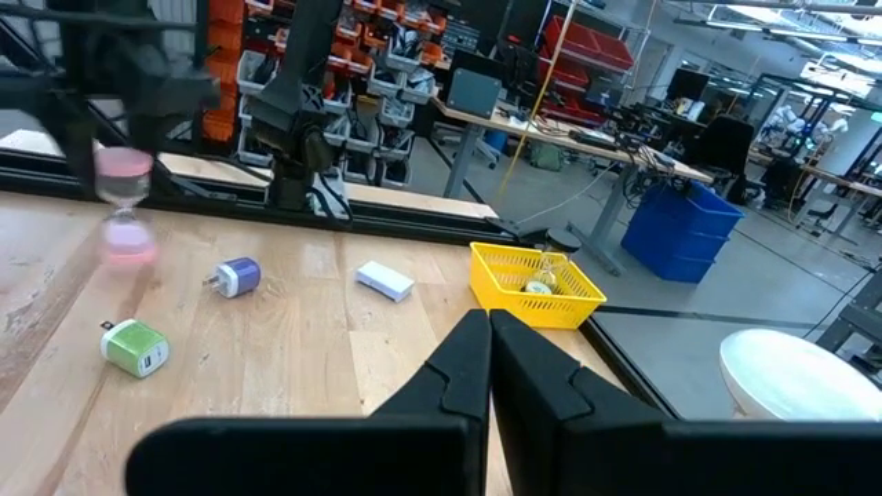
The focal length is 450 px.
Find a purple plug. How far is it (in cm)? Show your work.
Position in the image: (237, 277)
Edge pixels: (212, 285), (259, 269)
Apparent size = sqrt((259 - 212)^2 + (285 - 269)^2) = 50 px
True size ≈ 4.8 cm
Distance = focal length * true size / apparent size = 450 * 4.8 / 50 = 43.2 cm
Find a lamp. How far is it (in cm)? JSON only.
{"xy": [808, 386], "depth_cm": 26.6}
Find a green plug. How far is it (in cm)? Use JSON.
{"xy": [135, 349], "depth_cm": 32.6}
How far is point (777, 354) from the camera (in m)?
0.285
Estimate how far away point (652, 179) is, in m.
3.026
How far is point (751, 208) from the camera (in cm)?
512.4
